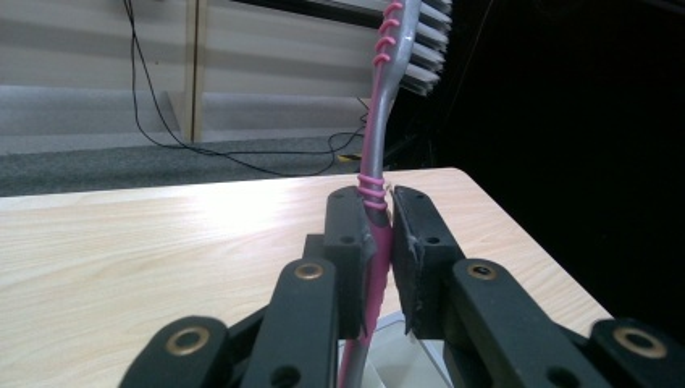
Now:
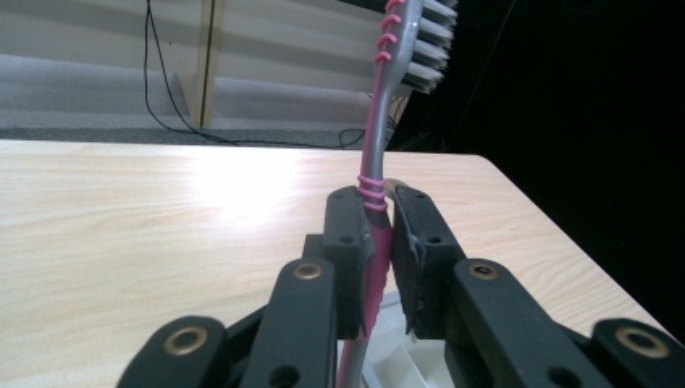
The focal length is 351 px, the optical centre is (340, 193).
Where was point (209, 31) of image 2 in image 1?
[194, 49]
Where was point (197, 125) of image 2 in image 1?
[188, 139]
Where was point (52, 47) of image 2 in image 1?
[41, 74]
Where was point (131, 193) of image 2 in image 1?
[129, 238]
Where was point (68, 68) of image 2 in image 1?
[58, 93]
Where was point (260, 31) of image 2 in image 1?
[245, 45]
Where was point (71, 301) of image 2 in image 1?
[84, 345]
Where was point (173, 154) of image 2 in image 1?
[165, 195]
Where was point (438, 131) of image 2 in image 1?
[424, 133]
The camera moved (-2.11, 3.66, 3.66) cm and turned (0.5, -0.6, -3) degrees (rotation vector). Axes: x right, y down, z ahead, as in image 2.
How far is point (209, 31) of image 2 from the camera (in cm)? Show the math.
Match in image 1: (194, 49)
Lens distortion: small
Corrected for the turn = (194, 49) rotated by (-0.5, 0.6, 3) degrees = (206, 46)
Shift in y = 46 - 31 = 15 px
Pixels from centre = 46 - 193 = -147 px
Depth = (focal length · move down - pixels from centre · move ahead) / shift = (351 · 3.66 - (-147) · 3.66) / 15 = (1284.66 - (-538.02)) / 15 = 1822.68 / 15 = 121.5 cm
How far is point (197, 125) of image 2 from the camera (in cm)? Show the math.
Match in image 1: (188, 139)
Lens distortion: small
Corrected for the turn = (188, 139) rotated by (-0.5, 0.6, 3) degrees = (195, 135)
Shift in y = 135 - 125 = 10 px
Pixels from centre = 135 - 193 = -58 px
Depth = (focal length · move down - pixels from centre · move ahead) / shift = (351 · 3.66 - (-58) · 3.66) / 10 = (1284.66 - (-212.28)) / 10 = 1496.94 / 10 = 149.7 cm
